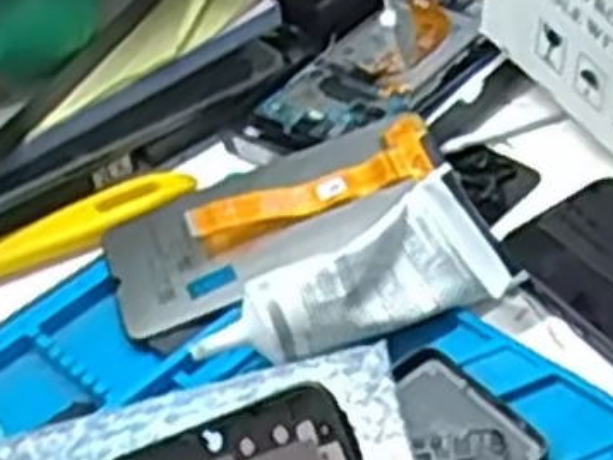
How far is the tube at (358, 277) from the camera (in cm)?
50.4
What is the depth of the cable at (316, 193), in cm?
55.6
